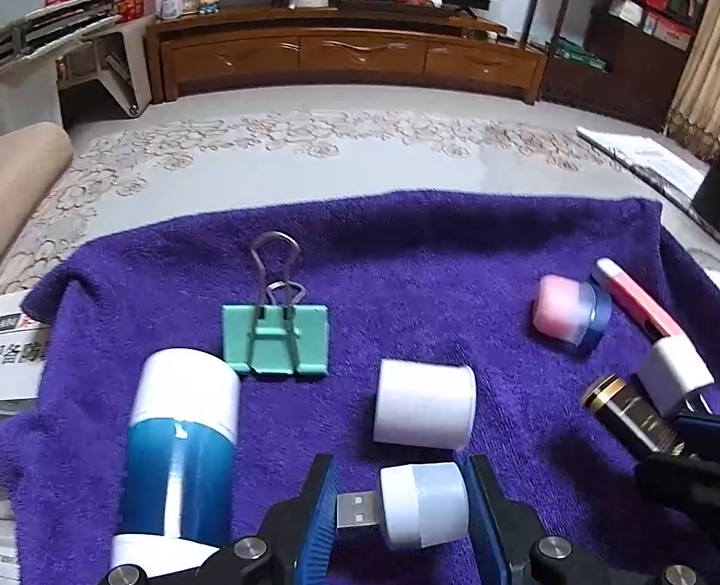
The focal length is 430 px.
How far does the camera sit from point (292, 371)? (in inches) 6.3 inches
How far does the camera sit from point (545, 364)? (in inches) 6.8 inches
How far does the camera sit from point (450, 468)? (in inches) 3.9 inches
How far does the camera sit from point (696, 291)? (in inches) 7.5 inches
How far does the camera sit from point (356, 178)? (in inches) 11.4 inches
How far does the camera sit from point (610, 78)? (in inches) 73.8 inches
